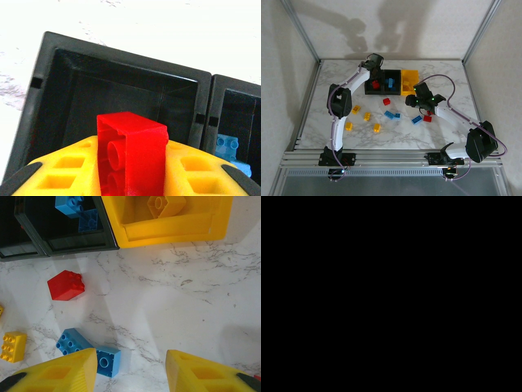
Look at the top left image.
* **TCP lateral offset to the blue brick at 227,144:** right: 10.3 centimetres
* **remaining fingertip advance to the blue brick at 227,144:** 5.8 centimetres
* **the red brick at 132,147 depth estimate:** 6.8 centimetres
